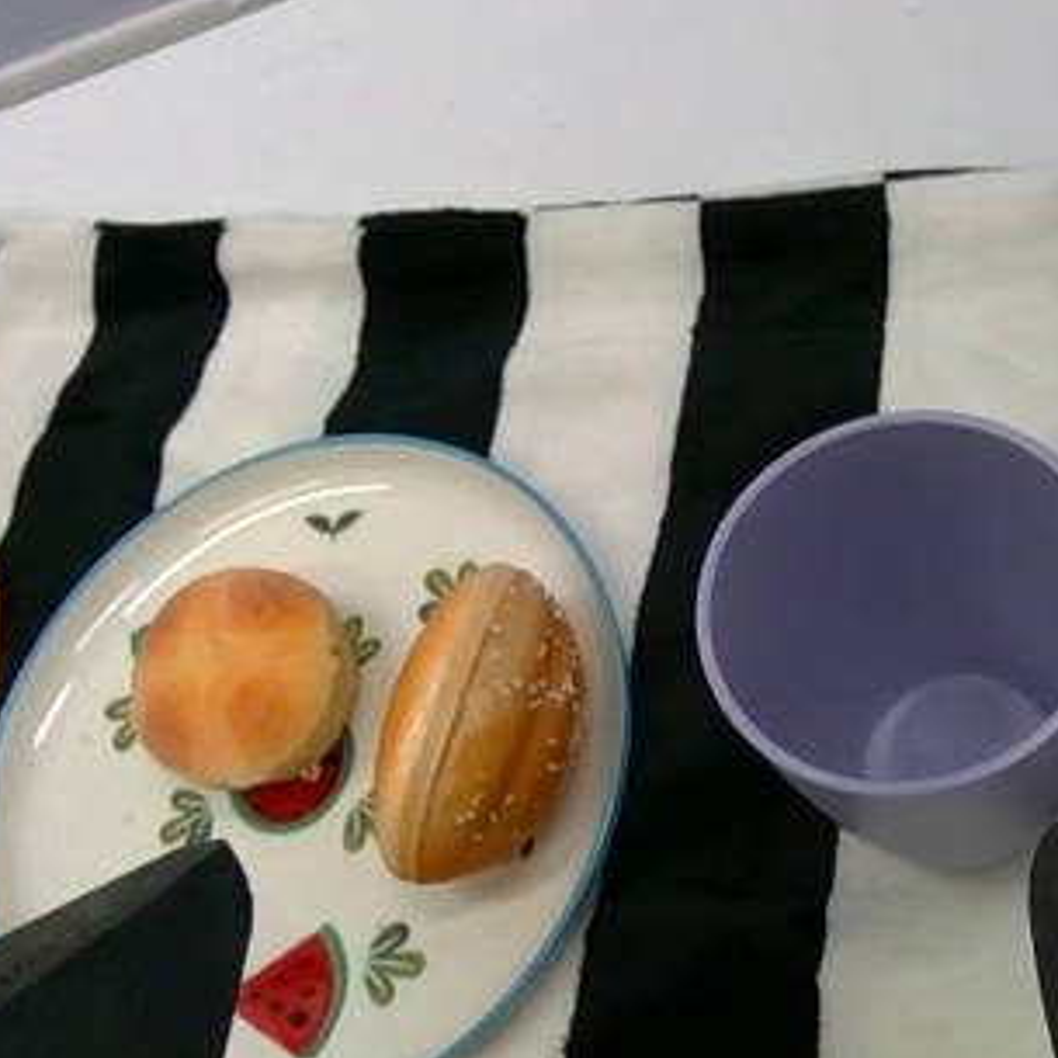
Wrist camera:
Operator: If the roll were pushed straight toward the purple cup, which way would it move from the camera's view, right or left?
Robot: Right
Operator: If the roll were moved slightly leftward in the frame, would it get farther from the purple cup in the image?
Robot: Yes
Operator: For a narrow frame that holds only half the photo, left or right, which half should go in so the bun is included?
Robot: Left
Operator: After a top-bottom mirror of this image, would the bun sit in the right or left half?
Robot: Left
